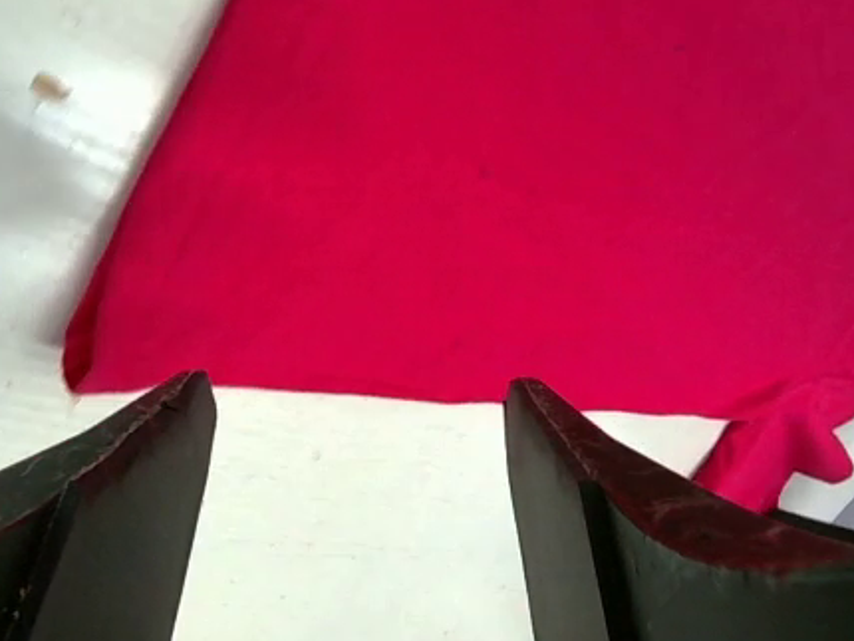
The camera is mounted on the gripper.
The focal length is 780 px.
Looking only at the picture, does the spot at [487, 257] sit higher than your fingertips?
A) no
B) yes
B
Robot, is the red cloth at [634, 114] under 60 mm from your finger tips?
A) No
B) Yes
A
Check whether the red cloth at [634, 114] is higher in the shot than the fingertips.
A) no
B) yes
B
